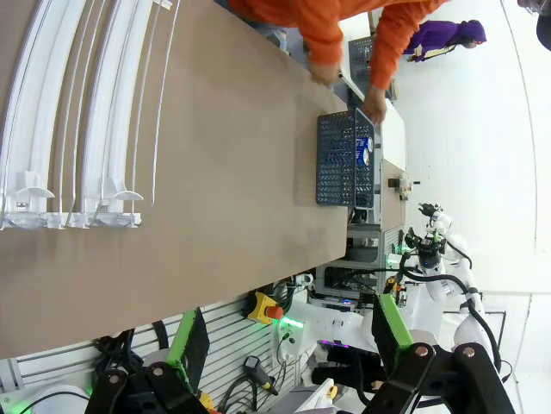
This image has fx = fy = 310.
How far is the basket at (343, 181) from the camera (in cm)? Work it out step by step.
Real size ≈ 28.3 cm
Opposite edges: (345, 111), (345, 205)
Size in pixels = 205 − 111 = 94 px
Depth = focal length × real size / size in pixels = 310 × 28.3 / 94 = 93.3 cm
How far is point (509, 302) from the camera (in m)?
3.239
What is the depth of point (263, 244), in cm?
71.1
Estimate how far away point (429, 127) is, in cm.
377.8
